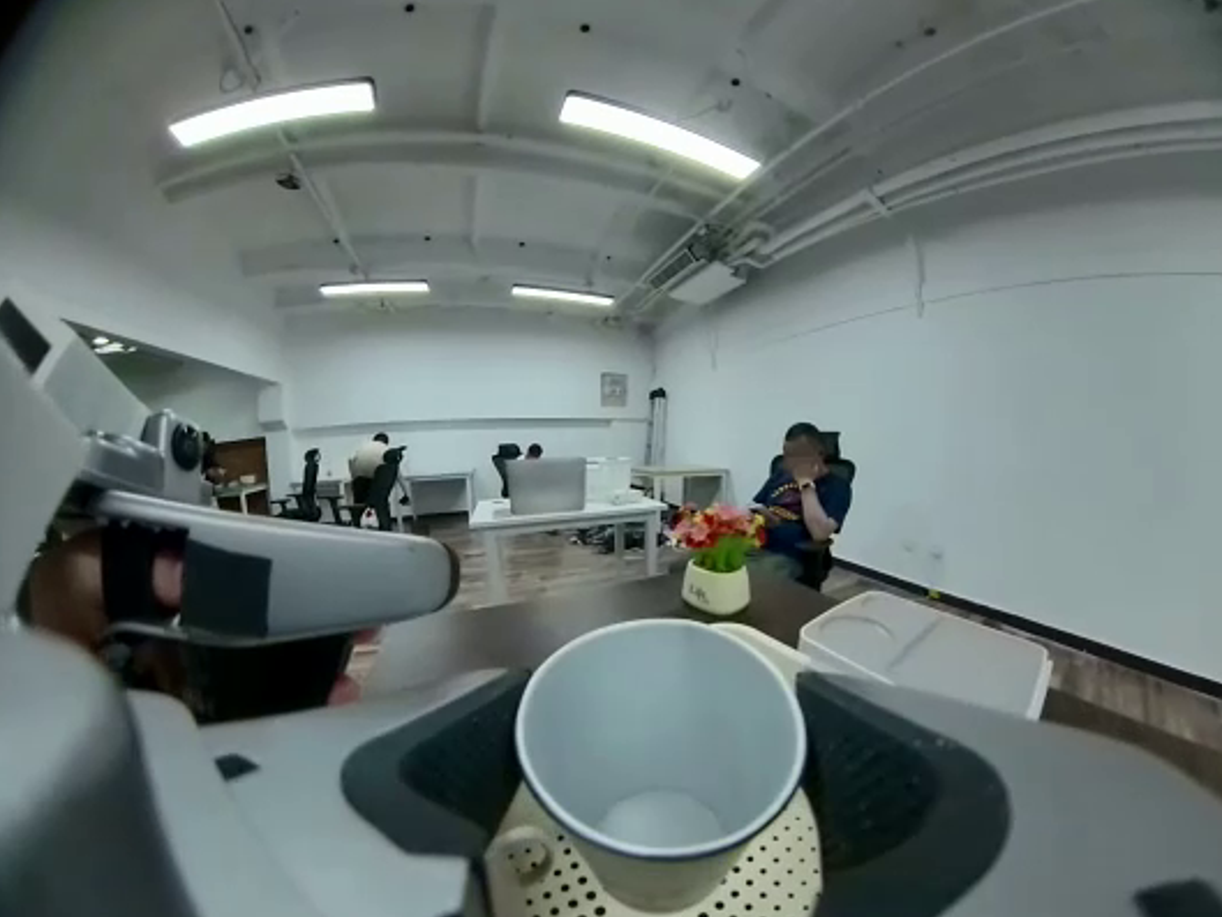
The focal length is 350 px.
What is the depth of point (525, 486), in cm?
142.6
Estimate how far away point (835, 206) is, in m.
1.81
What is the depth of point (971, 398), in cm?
175.6
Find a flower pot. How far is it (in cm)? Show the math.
Pixel: (719, 594)
Edges: (682, 587), (749, 594)
Size in pixels = √((749 - 682)² + (594 - 587)²) = 67 px
True size ≈ 11.9 cm
Distance from the camera = focal length × true size / size in pixels = 350 × 11.9 / 67 = 62.2 cm
